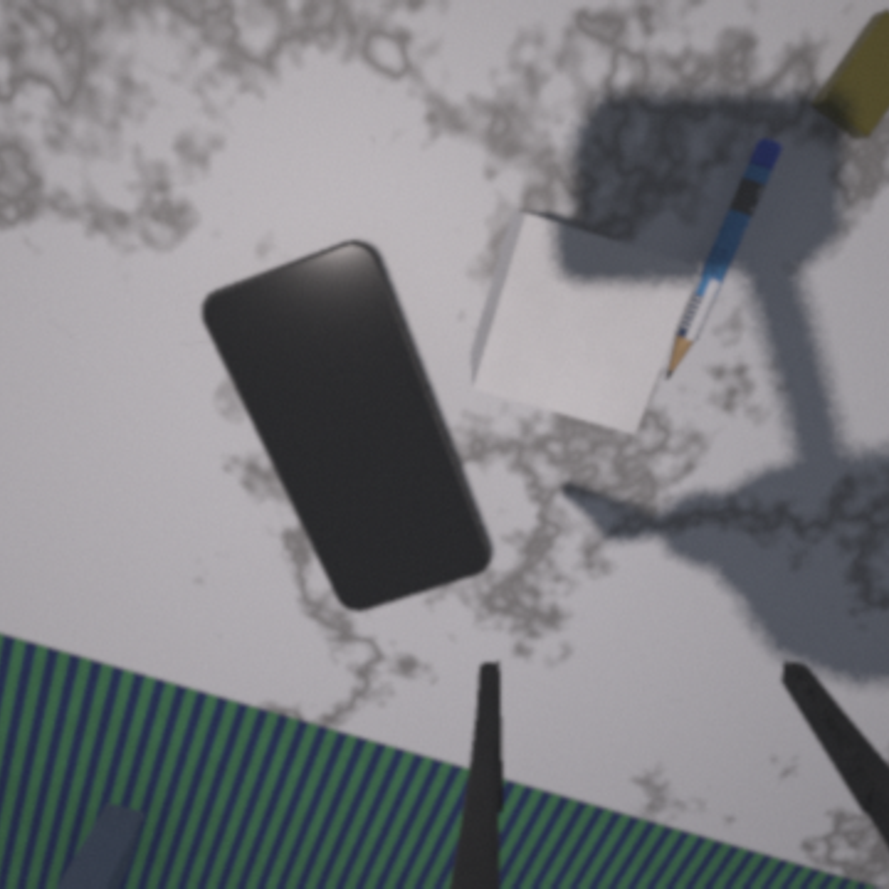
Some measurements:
Does the hand's line of travel pass the phone at a distance of 4.3 cm or less?
A: No
B: Yes
Answer:
A
Does the hand's line of travel pass the cube @ x=576, y=322 at a distance of 4 cm or less?
A: No
B: Yes
Answer:
A
Q: lateral offset of point x=228, y=344 from the end effector's fingertips.
A: left 14.2 cm
B: right 14.2 cm
Answer:
A
How far must I translate sideways so my jaws align with the block @ x=872, y=75?
A: left 10.3 cm
B: right 10.3 cm
Answer:
B
